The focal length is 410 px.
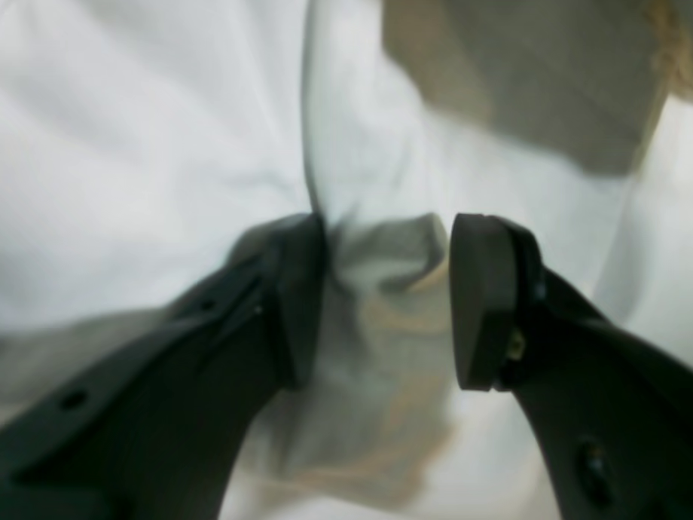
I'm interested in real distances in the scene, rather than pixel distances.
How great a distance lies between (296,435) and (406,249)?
6.4 cm

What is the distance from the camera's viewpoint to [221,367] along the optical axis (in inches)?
3.09

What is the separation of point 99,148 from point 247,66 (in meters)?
0.043

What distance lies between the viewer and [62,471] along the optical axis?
0.052 metres

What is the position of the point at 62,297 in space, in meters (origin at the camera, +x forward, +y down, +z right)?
(0.111, 0.009, -0.070)

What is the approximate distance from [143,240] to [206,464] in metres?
0.062

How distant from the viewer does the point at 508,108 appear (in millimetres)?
130

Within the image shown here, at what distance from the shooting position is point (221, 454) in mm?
82

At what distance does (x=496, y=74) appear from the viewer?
129 millimetres

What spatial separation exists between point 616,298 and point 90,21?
0.186 metres

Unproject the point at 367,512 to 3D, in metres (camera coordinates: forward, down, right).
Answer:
(0.132, 0.082, 0.007)

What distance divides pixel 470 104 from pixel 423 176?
1.19 inches

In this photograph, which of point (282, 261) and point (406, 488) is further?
point (406, 488)

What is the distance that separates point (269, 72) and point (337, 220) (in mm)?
44

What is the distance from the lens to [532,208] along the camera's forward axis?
0.136 metres

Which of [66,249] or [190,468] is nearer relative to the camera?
[190,468]

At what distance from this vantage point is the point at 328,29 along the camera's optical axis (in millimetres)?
116

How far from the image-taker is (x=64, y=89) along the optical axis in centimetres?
10.9

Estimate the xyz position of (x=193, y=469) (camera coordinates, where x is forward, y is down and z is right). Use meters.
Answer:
(0.073, 0.036, -0.026)

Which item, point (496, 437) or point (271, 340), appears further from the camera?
point (496, 437)

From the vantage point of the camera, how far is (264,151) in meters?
0.119
